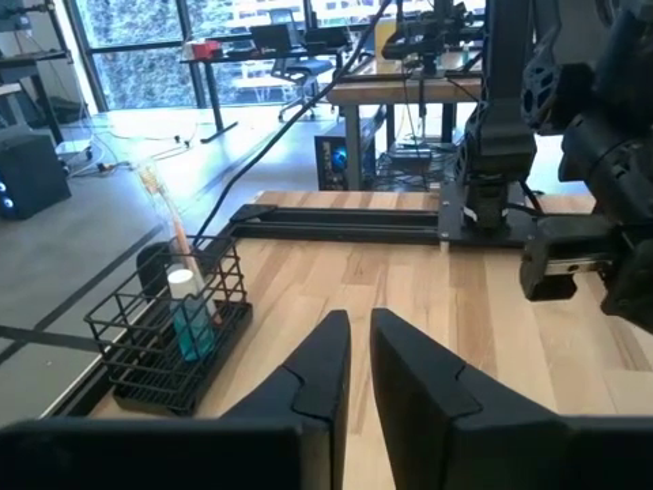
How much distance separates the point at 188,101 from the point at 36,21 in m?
1.528

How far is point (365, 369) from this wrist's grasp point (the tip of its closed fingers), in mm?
316

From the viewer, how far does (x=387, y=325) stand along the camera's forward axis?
9.4 centimetres

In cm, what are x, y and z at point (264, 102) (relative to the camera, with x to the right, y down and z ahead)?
(-65.7, -150.4, 466.8)

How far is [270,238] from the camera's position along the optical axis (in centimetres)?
66.3

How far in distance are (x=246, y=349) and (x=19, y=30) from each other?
445.6cm

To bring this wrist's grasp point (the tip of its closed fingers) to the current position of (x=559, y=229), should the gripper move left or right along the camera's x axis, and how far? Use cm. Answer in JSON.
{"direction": "right", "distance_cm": 11.5}

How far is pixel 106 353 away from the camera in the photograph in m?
0.407

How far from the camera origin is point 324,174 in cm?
260.0

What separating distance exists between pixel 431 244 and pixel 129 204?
3.076m

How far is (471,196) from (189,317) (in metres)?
0.388

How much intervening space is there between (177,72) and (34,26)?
1.343 metres

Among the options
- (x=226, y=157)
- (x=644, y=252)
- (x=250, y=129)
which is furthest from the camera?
(x=250, y=129)

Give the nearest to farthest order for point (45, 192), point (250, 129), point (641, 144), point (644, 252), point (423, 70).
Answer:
point (644, 252) → point (641, 144) → point (423, 70) → point (45, 192) → point (250, 129)

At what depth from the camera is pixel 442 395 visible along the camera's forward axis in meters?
0.064

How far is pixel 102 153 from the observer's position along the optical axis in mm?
4269

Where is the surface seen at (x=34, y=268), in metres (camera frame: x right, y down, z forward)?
(-1.657, 0.136, 2.462)

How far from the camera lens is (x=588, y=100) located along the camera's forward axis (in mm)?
309

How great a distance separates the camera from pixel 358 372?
40.9cm

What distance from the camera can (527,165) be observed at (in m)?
0.533

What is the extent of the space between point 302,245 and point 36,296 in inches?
84.51

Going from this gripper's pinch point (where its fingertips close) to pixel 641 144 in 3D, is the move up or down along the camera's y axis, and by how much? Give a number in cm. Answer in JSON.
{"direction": "up", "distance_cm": 7.8}

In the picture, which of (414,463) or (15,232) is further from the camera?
(15,232)

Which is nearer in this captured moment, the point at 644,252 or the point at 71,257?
the point at 644,252

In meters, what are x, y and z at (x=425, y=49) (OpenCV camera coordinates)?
(0.384, -0.761, 1.720)

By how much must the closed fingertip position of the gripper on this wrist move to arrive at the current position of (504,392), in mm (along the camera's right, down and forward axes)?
(17, 2, -45)

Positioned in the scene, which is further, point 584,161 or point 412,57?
point 412,57
